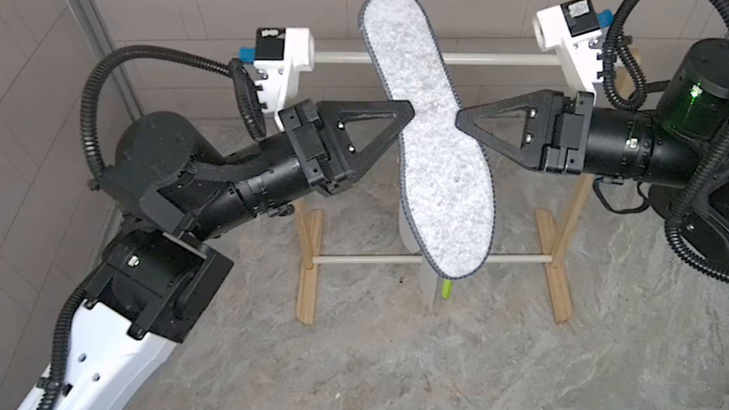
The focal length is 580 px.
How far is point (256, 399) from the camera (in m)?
0.856
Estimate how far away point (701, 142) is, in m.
0.428
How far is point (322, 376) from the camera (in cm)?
88.2
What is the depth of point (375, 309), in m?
0.956
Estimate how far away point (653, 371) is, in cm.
88.8
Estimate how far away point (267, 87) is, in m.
0.488
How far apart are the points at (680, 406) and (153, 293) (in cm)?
78.5
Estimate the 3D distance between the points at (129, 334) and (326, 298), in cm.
56.9
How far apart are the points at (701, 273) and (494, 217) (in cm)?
16.1
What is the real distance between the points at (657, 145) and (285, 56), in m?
0.306
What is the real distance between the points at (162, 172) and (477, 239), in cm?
25.9
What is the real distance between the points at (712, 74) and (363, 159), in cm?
25.5
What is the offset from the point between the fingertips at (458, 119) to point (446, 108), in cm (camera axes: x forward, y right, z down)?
0.8, -0.9, -1.0
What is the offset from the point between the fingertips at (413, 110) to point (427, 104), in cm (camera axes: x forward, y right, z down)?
0.8, 1.2, -0.6
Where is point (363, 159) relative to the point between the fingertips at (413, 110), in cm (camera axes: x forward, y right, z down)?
-2.3, -4.0, 4.1
